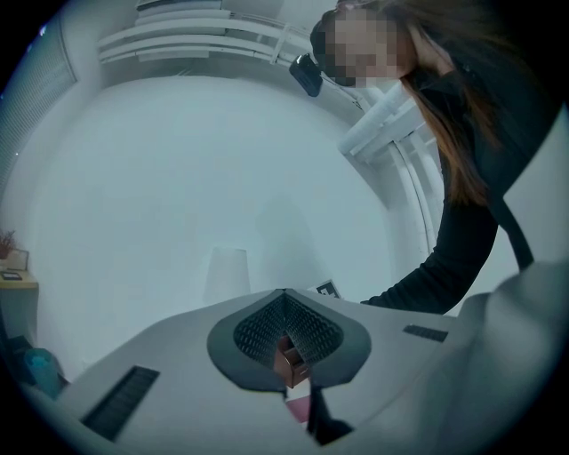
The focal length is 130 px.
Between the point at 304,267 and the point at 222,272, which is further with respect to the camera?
the point at 304,267

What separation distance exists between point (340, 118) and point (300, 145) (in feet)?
3.016

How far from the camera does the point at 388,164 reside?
103.3 cm

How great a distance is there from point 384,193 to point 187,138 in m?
1.603

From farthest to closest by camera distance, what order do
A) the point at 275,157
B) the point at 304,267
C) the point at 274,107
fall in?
the point at 274,107
the point at 275,157
the point at 304,267

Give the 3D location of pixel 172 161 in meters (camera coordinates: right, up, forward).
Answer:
(-0.556, 0.329, 0.520)

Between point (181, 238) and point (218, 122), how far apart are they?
72.6cm

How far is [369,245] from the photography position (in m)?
0.846

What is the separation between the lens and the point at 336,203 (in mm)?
820

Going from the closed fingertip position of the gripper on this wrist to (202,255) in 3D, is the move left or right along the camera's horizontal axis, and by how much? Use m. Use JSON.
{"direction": "left", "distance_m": 0.341}

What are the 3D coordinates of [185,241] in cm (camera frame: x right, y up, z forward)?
(-40.4, -6.0, 47.8)

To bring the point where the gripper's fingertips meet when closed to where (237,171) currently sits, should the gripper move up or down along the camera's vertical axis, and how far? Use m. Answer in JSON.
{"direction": "up", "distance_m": 0.332}

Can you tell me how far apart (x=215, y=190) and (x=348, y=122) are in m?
1.674

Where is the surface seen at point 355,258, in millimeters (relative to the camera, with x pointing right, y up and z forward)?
(444, -197, 770)

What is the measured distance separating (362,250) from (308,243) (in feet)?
1.366

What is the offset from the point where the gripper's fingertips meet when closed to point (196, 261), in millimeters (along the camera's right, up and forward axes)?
(-363, -89, 367)

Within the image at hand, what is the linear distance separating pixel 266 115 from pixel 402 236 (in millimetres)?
1444

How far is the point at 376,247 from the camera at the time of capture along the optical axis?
875 millimetres

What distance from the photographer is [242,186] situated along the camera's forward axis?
2.055 ft

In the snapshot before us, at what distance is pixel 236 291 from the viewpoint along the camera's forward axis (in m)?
0.362

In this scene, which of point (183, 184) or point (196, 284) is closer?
point (196, 284)

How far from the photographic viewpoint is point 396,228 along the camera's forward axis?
3.156 ft

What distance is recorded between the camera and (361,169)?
105.7 centimetres

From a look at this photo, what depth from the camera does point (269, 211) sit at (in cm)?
64.7

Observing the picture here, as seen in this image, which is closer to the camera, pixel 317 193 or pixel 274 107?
pixel 317 193

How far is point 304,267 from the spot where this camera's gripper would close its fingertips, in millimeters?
559

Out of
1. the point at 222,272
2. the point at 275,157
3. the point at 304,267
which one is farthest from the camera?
the point at 275,157
